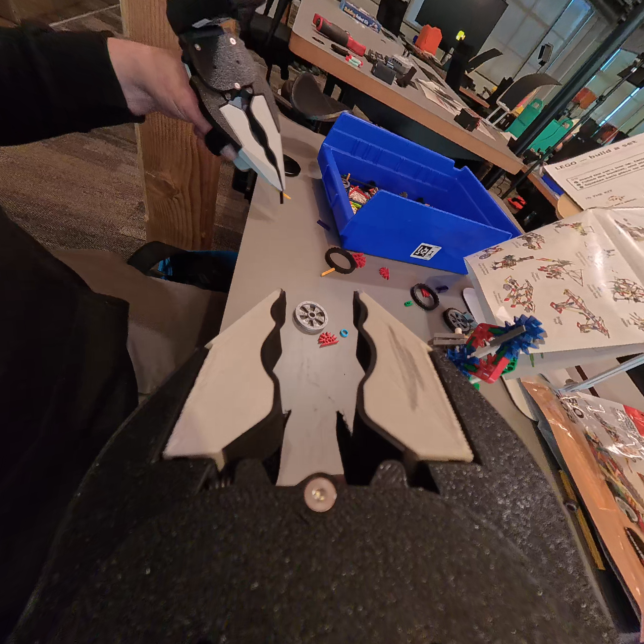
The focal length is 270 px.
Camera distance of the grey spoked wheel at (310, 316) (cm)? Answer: ~29.6 centimetres
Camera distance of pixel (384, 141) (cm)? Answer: ~46.4 centimetres
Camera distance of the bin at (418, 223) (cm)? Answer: ~36.6 centimetres
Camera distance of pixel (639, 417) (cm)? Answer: ~44.9 centimetres
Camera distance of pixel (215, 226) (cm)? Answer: ~135.7 centimetres
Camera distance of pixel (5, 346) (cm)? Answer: ~16.3 centimetres
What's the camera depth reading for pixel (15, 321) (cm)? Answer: ~17.3 centimetres
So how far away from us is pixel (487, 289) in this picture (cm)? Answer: ~31.3 centimetres
